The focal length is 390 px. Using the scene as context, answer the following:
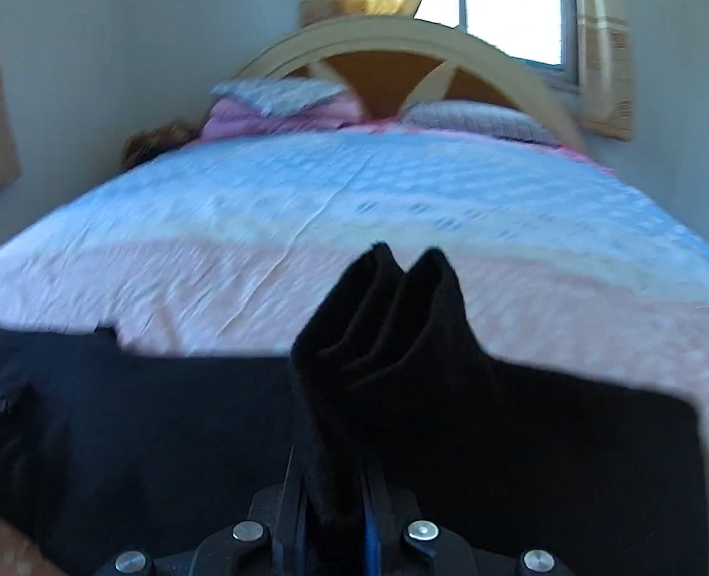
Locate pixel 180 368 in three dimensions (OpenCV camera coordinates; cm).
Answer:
(-10.9, 4.8, 21.9)

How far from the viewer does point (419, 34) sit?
1438mm

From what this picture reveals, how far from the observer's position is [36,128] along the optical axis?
3.895ft

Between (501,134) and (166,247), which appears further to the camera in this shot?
(501,134)

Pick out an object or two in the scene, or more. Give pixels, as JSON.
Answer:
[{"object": "cloth", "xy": [574, 436]}, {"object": "pants", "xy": [388, 323]}]

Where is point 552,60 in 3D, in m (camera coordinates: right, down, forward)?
(0.972, -1.168, 1.479)

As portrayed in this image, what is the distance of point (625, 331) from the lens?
26.1cm

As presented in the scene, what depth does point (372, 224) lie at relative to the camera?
18.28 inches

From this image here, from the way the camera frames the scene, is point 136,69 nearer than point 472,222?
No

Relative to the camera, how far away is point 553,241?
0.435 m

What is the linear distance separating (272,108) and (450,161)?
731mm

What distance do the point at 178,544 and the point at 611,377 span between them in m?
0.268

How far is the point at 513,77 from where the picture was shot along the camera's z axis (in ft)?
4.735

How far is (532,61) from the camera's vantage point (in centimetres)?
149.8

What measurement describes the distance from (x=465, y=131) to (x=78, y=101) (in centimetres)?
179.3

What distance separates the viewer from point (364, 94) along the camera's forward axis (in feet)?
5.337

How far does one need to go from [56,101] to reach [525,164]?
1.944 metres

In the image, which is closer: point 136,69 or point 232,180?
point 232,180
